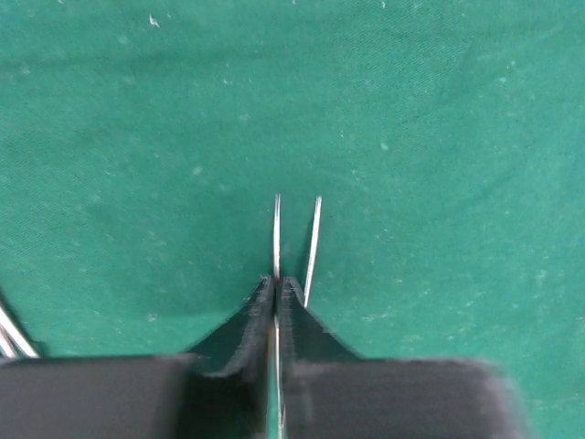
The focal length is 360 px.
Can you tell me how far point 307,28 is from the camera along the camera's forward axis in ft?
0.364

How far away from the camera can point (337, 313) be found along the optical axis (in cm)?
16.7

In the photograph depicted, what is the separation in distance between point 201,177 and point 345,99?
5.8cm

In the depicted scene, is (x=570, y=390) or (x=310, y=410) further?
(x=570, y=390)

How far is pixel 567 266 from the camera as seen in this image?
17.0 cm

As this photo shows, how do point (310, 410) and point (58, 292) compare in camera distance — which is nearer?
point (310, 410)

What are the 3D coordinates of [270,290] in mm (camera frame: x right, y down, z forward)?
(-10, 25, 130)

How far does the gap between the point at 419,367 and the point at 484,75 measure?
124 mm

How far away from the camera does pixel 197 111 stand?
0.388ft

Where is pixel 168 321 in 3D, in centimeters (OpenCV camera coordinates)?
(-5.8, 4.4, 15.8)

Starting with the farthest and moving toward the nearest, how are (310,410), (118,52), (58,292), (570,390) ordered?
(570,390) > (58,292) > (118,52) > (310,410)

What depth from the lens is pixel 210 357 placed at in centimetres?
7.2

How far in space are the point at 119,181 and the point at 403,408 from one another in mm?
124

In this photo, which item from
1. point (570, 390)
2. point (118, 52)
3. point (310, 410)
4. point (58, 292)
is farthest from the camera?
point (570, 390)

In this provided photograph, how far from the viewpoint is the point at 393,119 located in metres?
0.128

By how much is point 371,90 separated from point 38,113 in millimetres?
109

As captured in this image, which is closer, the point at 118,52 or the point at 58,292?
the point at 118,52

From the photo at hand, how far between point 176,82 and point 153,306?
0.307ft

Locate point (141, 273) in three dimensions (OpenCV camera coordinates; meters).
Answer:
(-0.064, 0.021, 0.145)

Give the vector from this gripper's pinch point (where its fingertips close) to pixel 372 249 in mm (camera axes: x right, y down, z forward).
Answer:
(40, -13, 4)

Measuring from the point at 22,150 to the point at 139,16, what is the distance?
0.196 ft

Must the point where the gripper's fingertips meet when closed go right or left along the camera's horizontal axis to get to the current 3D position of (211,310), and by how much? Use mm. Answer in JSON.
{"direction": "left", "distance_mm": 30}

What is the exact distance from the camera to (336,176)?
0.443ft

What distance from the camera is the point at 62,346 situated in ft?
0.518

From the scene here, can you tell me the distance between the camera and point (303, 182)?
135 millimetres

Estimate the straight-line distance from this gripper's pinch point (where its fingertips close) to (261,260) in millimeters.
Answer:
11

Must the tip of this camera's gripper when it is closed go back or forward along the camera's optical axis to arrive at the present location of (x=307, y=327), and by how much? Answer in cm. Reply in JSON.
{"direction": "back", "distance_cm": 5.7}
